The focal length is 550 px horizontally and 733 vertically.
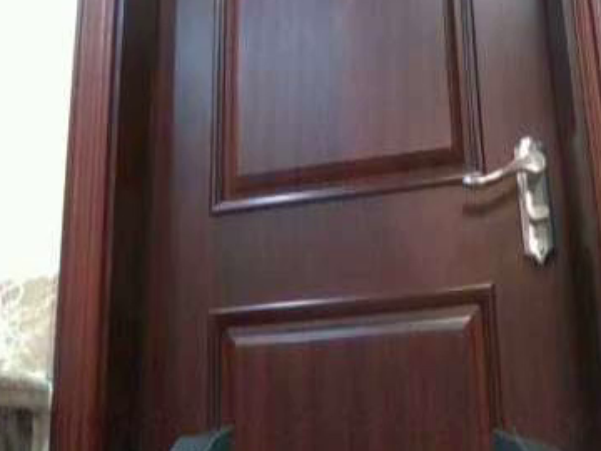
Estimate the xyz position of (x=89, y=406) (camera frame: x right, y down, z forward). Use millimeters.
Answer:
(-302, 196, 791)

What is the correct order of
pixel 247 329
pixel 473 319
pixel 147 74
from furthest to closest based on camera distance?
pixel 147 74 > pixel 247 329 > pixel 473 319

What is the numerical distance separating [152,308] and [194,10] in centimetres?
41.4

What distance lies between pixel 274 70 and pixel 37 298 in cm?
46.6

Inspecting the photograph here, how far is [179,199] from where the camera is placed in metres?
0.946

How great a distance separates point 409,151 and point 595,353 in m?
0.351

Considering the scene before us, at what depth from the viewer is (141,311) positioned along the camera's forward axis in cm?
90.1

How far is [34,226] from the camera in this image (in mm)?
891

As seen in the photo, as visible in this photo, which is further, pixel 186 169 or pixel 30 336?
pixel 186 169

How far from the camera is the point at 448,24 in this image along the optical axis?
35.08 inches

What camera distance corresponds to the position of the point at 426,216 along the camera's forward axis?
2.729 feet

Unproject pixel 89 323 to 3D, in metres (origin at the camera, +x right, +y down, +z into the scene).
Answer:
(-0.311, 0.109, 0.819)

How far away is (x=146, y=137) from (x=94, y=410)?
1.179 feet

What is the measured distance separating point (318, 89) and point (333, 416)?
0.406 m

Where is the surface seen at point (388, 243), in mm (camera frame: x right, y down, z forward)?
(138, 21, 838)

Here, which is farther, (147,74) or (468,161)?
(147,74)

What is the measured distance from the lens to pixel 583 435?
0.701 m

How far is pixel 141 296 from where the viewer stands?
0.906 metres

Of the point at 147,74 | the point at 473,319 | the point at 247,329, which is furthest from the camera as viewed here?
the point at 147,74

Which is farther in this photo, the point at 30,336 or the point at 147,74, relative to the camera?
the point at 147,74

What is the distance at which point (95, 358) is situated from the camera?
807mm

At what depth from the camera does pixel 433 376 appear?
2.558 ft

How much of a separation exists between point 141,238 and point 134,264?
0.039 m
